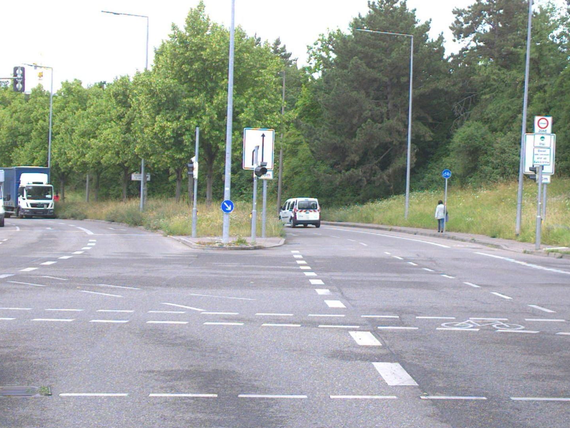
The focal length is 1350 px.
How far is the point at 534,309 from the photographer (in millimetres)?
19813

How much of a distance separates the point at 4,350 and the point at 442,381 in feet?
14.0

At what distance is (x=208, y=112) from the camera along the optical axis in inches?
2424

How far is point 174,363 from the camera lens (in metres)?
12.2

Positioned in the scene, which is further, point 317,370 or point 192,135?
point 192,135

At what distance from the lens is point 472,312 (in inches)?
744

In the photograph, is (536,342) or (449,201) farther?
(449,201)

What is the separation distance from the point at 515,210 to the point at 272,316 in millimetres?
46760

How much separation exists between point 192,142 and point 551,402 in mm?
52103

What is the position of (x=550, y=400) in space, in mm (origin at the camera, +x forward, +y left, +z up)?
(10369, -2037, -1419)

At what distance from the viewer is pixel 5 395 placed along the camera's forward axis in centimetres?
1043

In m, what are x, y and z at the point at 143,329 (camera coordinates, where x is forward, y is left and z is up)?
(15.42, 1.61, -1.31)

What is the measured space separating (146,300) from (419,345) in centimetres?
739

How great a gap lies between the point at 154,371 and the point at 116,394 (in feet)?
3.50

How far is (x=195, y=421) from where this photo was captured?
9.18m

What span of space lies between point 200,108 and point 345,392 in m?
51.6

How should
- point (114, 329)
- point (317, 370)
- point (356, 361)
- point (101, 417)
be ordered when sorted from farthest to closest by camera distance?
point (114, 329), point (356, 361), point (317, 370), point (101, 417)

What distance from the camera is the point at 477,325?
1679 cm

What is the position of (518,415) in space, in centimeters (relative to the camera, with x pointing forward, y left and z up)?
(956, -165, -142)

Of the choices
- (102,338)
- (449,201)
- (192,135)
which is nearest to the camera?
(102,338)

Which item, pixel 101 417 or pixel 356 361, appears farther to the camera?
pixel 356 361

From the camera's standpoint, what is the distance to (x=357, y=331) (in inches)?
618

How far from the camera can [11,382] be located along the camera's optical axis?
36.2 ft
